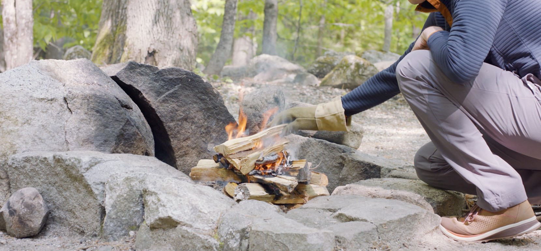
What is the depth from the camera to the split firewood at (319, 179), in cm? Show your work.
Edges: (310, 177), (328, 181)
Real span across the view ≈ 13.4 cm
Apparent span = √((328 − 310)² + (181 − 177)²) = 18 px
Focal length ≈ 410 px
Distance from the camera = focal length × real span / apparent span = 410 × 13.4 / 18 = 305.2 cm
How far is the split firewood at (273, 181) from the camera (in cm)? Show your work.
Edges: (247, 177), (298, 184)
Real span across the view ≈ 32.4 cm
Apparent span = √((298 − 247)² + (184 − 177)²) = 51 px
Distance from the camera = focal length × real span / apparent span = 410 × 32.4 / 51 = 260.5 cm
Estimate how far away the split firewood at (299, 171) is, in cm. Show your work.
Edges: (285, 171), (311, 171)
Real span across the view ≈ 17.5 cm
Apparent span = 311 − 285 = 26 px
Distance from the camera = focal length × real span / apparent span = 410 × 17.5 / 26 = 276.0 cm
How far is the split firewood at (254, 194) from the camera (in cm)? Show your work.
Edges: (234, 193), (275, 195)
Real span across the view ≈ 26.0 cm
Apparent span = √((275 − 234)² + (195 − 193)²) = 41 px
Distance from the camera = focal length × real span / apparent span = 410 × 26.0 / 41 = 260.0 cm
